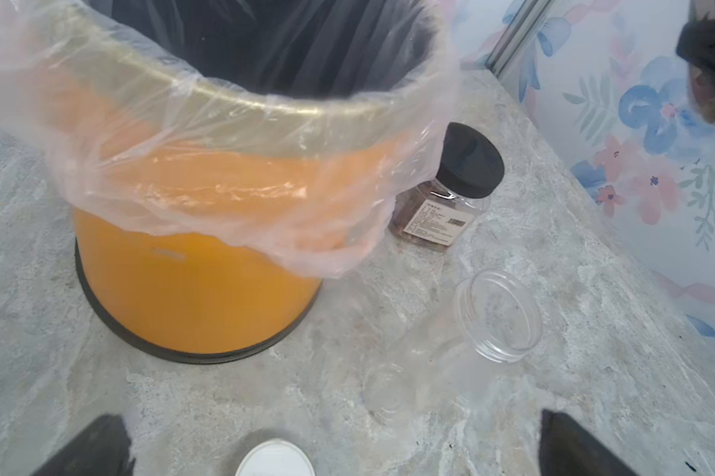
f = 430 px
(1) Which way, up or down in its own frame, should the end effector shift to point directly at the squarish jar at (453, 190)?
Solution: It's down in the gripper's frame.
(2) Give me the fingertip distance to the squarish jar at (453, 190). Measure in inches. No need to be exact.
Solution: My estimate: 14in.
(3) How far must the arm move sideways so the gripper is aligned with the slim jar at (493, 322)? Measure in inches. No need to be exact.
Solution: I'd say 4in to the right.
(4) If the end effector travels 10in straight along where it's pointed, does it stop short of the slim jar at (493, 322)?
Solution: no
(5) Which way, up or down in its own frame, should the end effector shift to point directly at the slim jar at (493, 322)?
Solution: Shift down.
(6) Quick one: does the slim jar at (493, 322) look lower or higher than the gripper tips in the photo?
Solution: The slim jar at (493, 322) is higher in the photo.
